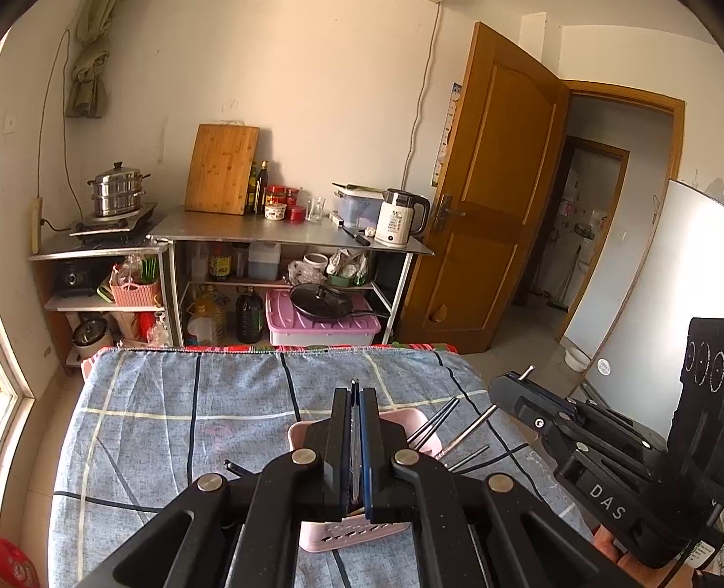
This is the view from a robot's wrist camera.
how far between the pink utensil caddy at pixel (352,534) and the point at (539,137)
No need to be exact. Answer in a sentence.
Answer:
The real-world distance between the pink utensil caddy at pixel (352,534) and the point at (539,137) is approximately 189 cm.
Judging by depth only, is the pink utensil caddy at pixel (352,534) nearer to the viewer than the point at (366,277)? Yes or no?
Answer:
yes
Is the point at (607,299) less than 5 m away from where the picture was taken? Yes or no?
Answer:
yes
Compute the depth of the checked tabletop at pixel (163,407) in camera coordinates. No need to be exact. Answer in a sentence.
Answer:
The checked tabletop at pixel (163,407) has a depth from the camera of 37 cm.
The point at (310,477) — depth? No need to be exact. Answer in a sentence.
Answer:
Looking through the camera, the point at (310,477) is about 7 cm away.
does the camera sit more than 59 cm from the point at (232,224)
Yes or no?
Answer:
yes
